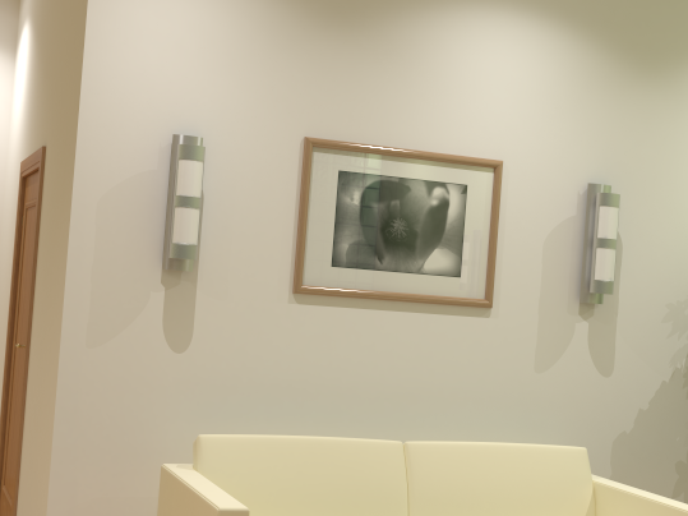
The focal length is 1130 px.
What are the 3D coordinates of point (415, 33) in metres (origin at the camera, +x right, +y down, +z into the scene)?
(0.33, -1.03, 5.26)

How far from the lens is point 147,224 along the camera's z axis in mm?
4788

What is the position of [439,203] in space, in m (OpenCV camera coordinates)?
(0.44, -0.25, 5.31)

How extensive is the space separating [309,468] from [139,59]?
1.86m

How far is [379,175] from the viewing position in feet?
17.0

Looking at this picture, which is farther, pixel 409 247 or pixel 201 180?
pixel 409 247

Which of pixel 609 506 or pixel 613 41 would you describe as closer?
pixel 609 506

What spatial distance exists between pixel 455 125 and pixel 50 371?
216cm

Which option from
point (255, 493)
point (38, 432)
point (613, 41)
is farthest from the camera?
point (613, 41)

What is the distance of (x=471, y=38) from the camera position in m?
5.37

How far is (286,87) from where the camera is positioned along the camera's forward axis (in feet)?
16.5

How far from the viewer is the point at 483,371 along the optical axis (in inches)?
212

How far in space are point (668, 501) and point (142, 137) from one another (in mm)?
2678

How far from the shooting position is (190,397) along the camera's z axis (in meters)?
4.86

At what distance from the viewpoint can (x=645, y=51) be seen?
18.8 feet

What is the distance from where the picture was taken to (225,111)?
4.92 m

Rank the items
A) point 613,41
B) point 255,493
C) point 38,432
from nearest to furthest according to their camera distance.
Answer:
point 255,493 → point 38,432 → point 613,41

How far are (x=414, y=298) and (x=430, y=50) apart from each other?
115cm

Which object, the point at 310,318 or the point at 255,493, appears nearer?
the point at 255,493

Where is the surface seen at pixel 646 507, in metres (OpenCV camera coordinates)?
(1.27, 1.05, 4.85)

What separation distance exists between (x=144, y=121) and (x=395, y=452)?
1.77 meters

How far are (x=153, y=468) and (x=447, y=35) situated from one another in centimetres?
238

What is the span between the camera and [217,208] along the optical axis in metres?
4.90
